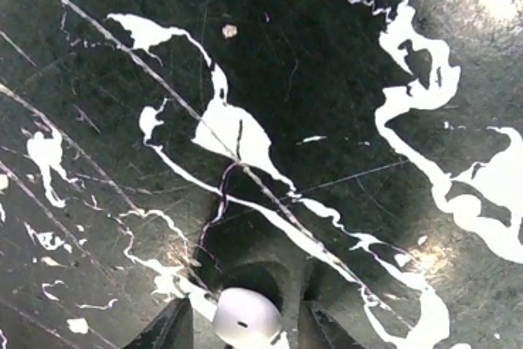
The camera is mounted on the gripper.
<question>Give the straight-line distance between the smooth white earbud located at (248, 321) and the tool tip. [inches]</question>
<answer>0.1 in</answer>
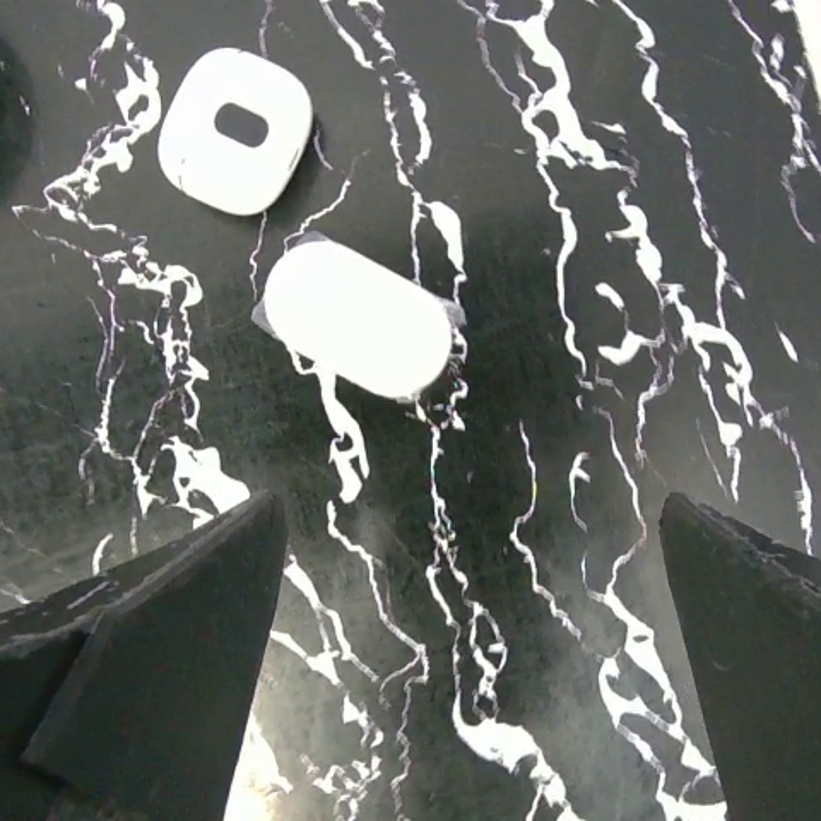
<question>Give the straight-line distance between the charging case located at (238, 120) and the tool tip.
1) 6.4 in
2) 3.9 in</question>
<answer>1) 6.4 in</answer>
